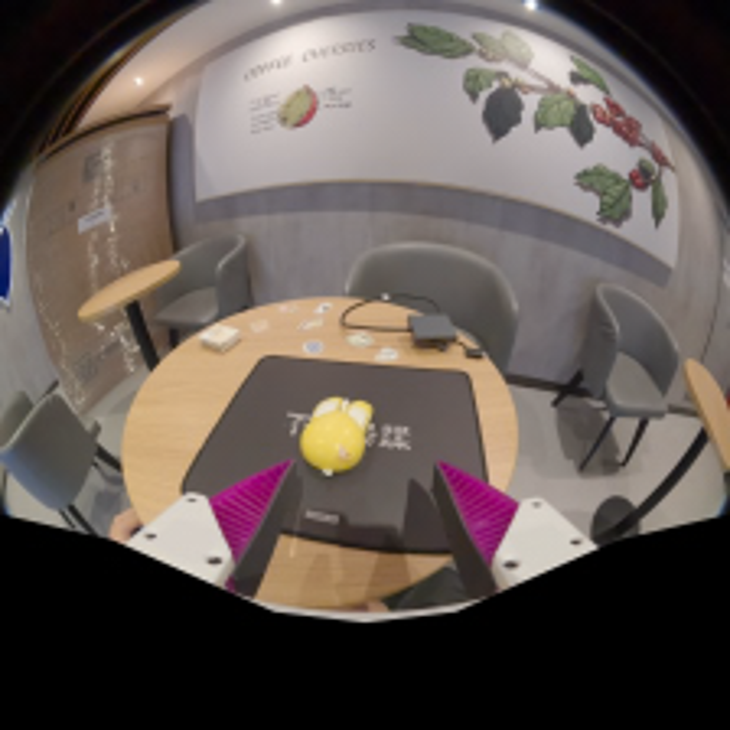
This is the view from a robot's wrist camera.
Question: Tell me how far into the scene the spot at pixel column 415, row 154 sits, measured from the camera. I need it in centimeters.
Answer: It's 100.7 cm away.

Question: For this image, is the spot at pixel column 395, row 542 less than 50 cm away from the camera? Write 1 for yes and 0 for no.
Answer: 1

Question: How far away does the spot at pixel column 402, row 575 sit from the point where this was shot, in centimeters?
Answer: The spot at pixel column 402, row 575 sits about 18.0 cm away.

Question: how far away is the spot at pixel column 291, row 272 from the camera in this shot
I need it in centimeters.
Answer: The spot at pixel column 291, row 272 sits about 162.1 cm away.

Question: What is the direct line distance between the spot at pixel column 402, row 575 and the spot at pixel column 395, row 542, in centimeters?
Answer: Around 3.1 cm, point to point.

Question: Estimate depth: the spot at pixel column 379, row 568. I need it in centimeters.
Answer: Roughly 18.5 cm.

